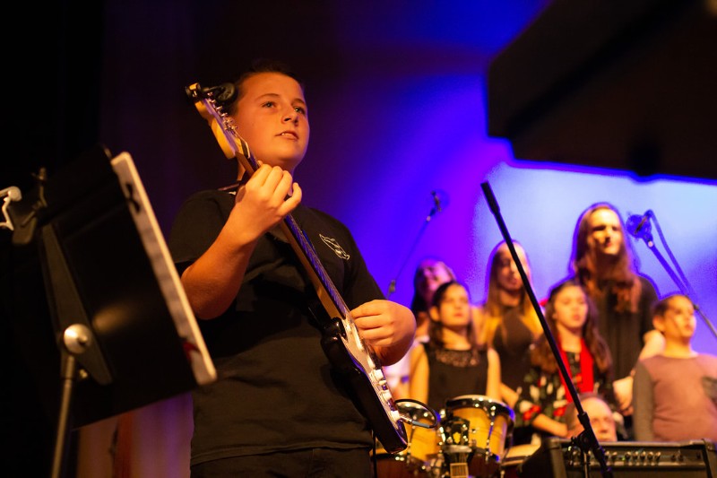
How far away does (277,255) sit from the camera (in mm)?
1825

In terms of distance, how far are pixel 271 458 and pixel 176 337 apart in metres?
0.48

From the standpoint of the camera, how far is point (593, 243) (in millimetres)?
5496

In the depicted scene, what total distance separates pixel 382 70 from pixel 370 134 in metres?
0.49

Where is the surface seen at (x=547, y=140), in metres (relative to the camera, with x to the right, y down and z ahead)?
(1.46, -0.76, 5.79)

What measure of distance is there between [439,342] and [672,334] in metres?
1.59

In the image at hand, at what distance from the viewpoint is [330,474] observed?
160 centimetres

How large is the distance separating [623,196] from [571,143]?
597mm

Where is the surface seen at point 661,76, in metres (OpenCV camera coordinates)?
(2.08, -1.11, 5.12)

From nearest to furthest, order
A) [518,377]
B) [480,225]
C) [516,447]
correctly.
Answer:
[516,447]
[518,377]
[480,225]

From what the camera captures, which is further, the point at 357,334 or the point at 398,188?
the point at 398,188

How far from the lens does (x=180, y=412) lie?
3.85 m

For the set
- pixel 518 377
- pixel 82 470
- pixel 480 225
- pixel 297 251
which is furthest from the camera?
pixel 480 225

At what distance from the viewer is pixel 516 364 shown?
4812 millimetres

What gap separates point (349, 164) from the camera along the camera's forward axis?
513 centimetres

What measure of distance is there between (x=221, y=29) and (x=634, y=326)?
133 inches

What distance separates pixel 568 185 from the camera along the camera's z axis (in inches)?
231

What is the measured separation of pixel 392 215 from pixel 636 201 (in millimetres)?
2009

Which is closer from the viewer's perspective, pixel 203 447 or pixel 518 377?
pixel 203 447

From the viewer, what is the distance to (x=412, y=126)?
217 inches

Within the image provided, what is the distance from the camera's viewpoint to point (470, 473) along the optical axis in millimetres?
3414

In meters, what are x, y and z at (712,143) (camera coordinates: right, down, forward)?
(2.64, -0.71, 5.56)

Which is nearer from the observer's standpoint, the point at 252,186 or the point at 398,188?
the point at 252,186
